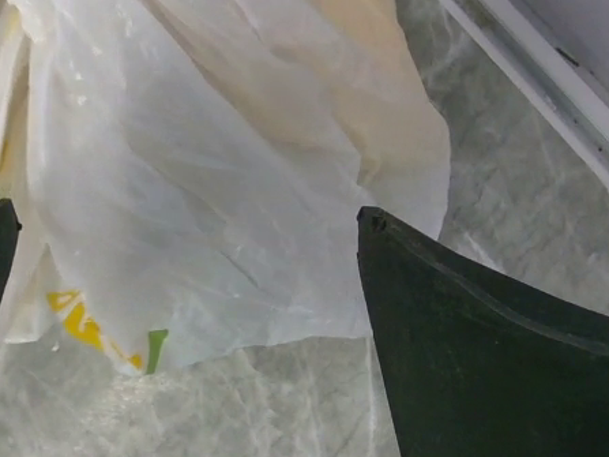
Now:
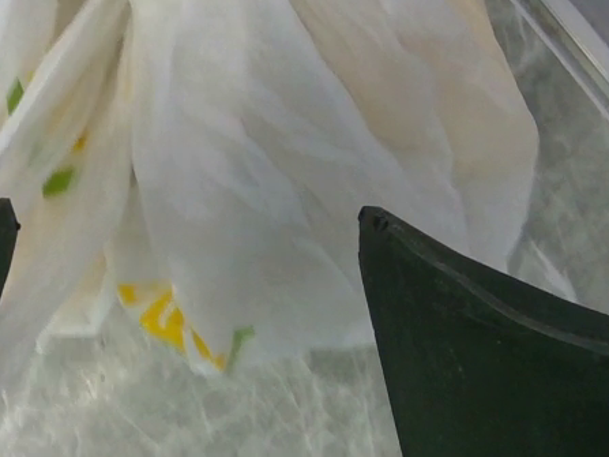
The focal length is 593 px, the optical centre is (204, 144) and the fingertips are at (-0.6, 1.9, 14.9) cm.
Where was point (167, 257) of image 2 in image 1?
[62, 267]
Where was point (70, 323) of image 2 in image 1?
[17, 331]
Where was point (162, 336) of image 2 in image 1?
[85, 340]
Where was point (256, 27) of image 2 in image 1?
[129, 49]
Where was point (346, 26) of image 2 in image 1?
[218, 41]
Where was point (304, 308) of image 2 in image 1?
[213, 310]
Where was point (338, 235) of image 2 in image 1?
[236, 240]
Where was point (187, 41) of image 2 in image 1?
[68, 66]
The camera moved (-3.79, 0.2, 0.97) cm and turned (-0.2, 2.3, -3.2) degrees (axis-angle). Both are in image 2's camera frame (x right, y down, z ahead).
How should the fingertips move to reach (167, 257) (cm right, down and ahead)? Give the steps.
In image 1: (62, 267)
Lens distortion: small
With the camera's turn undone = (62, 267) rotated by (0.2, -2.3, 3.2) degrees = (30, 257)
Parallax in x = 30 - 167 = -137 px
Pixels from centre = 30 - 204 = -174 px
Depth = (focal length * move right - pixels from centre * move ahead) / parallax = (593 * (-3.79) - (-174) * 0.97) / (-137) = (-2247.47 - (-168.78)) / (-137) = -2078.69 / (-137) = 15.2 cm
Right of the camera = (x - centre x) * depth / focal length = (167 - 204) * 15.2 / 593 = -0.9 cm
Down from the camera = (y - centre y) * depth / focal length = (257 - 144) * 15.2 / 593 = 2.9 cm
From the fingertips = (right, down, depth) - fingertips = (-0.9, 2.9, 15.2) - (-0.6, 1.9, 14.9) = (-0.3, 1.0, 0.3) cm
If I closed now, would that point be between the fingertips? yes
